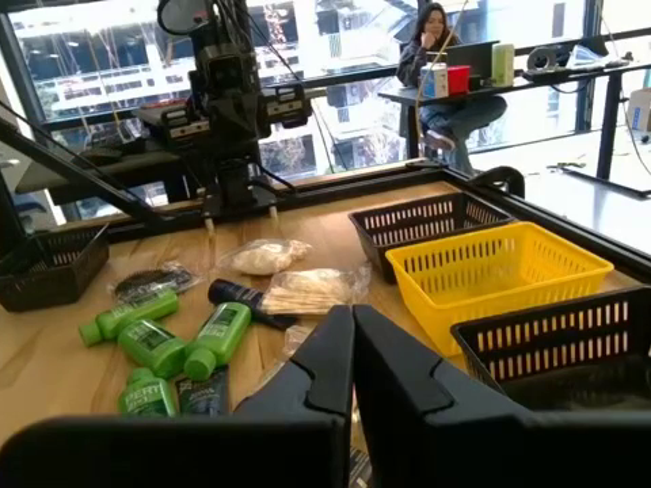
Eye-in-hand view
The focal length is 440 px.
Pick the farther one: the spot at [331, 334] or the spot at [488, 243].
The spot at [488, 243]
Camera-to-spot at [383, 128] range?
146.0 in
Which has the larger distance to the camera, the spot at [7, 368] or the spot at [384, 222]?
The spot at [384, 222]
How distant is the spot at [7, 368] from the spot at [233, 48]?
17.1 in
